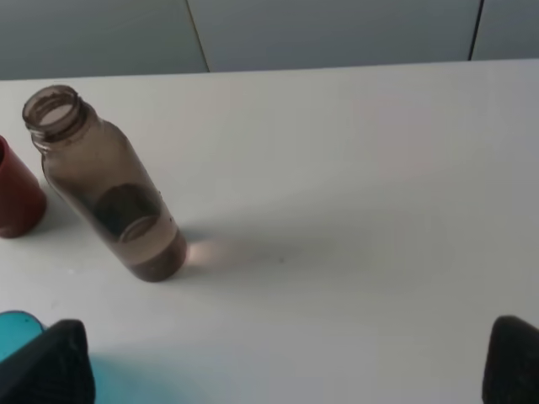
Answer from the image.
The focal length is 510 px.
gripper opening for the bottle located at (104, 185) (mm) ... 64
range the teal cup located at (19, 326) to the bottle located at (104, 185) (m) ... 0.137
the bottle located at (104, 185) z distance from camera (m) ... 0.382
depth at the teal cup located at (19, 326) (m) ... 0.410
